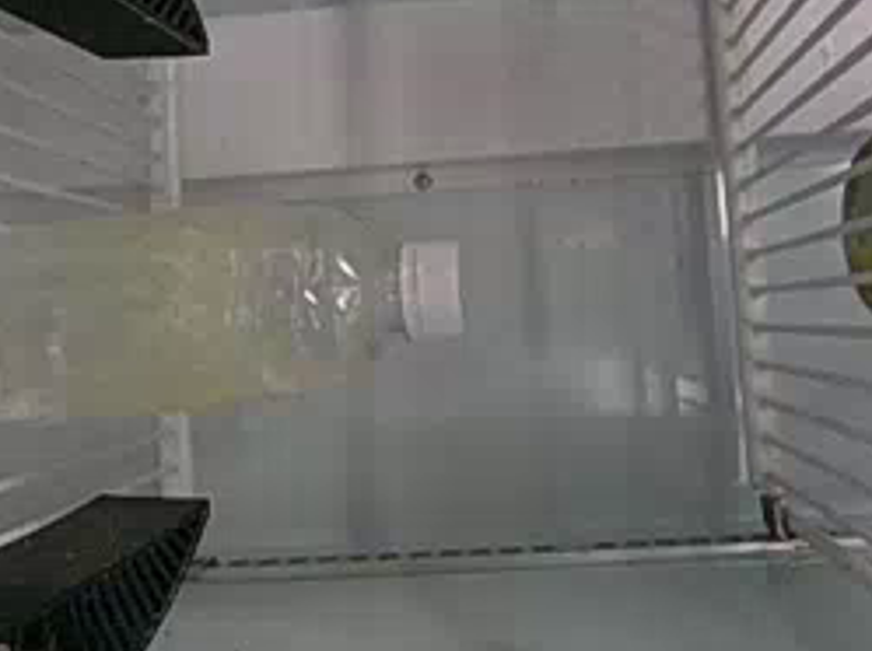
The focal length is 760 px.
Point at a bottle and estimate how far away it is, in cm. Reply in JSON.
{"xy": [190, 309], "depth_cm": 22.1}
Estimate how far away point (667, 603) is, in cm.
28.4
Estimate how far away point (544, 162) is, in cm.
38.6
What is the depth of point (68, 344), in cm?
22.2
